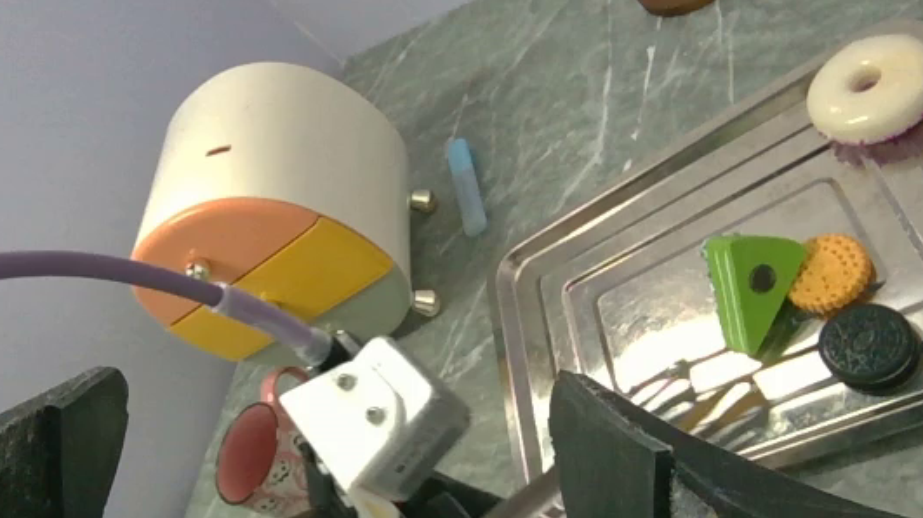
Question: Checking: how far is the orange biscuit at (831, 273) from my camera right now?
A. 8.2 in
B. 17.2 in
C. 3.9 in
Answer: B

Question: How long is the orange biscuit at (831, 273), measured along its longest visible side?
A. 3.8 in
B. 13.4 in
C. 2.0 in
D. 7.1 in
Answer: C

